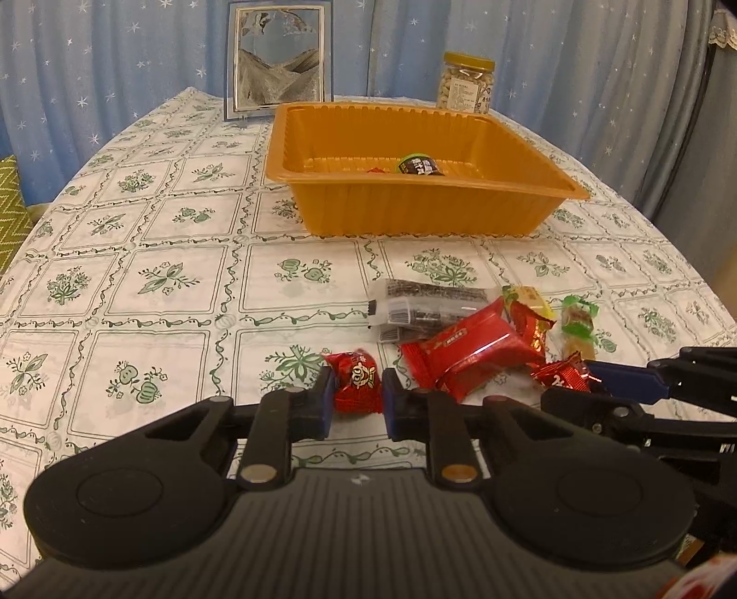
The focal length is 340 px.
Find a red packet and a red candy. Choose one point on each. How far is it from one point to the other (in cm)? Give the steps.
Red packet: pixel (479, 346), depth ≈ 15.8 cm
Red candy: pixel (359, 383), depth ≈ 14.7 cm
Gap in the image plane ≈ 6.0 cm
Depth gap = 15.8 - 14.7 = 1.1 cm
Total distance = √(gap in the image plane² + depth gap²) = √(6.0² + 1.1²) = 6.1 cm
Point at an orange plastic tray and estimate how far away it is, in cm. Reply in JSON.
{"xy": [497, 185], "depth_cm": 23.2}
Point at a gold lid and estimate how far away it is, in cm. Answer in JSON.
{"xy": [459, 59], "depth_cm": 47.6}
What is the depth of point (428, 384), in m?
0.17
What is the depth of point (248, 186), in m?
0.32
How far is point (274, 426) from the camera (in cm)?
7.8
